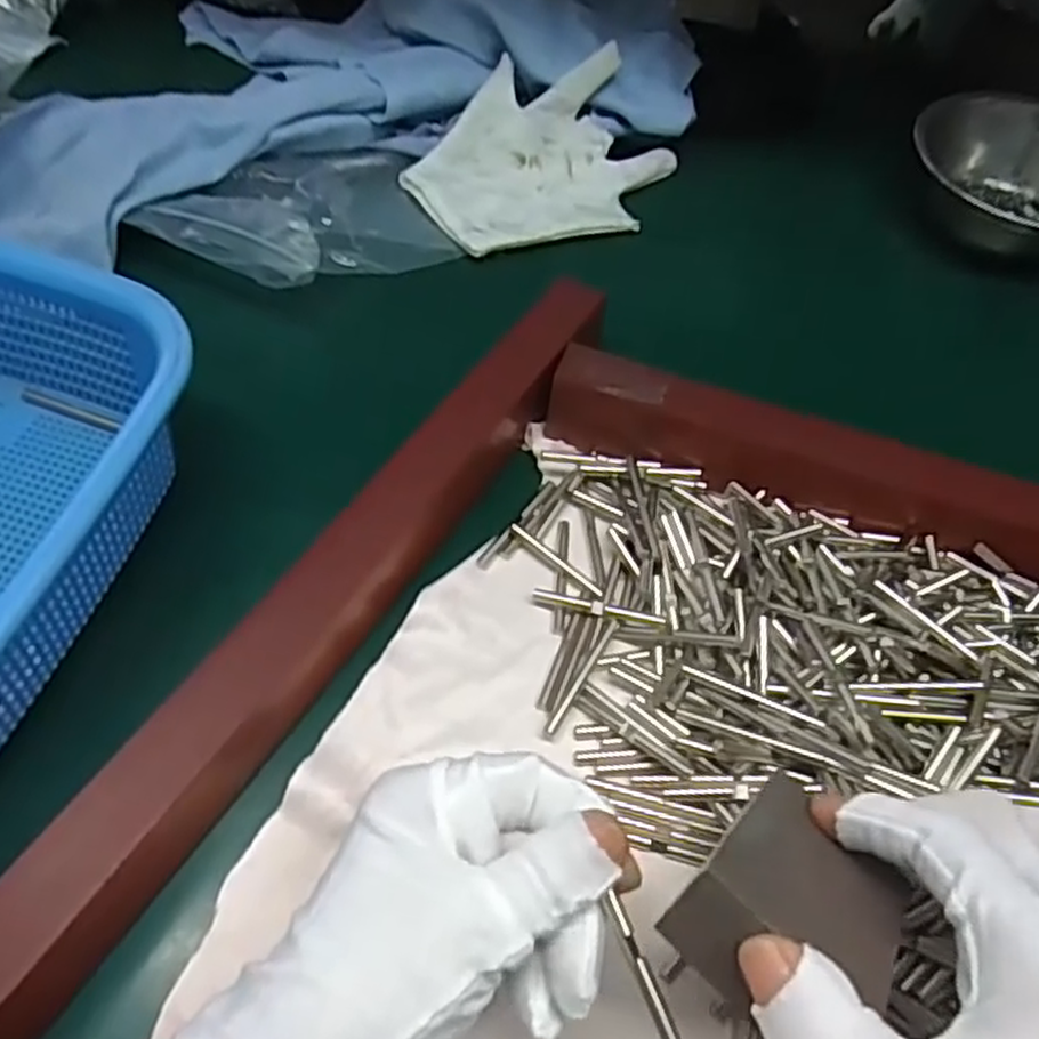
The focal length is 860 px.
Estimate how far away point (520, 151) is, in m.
0.47
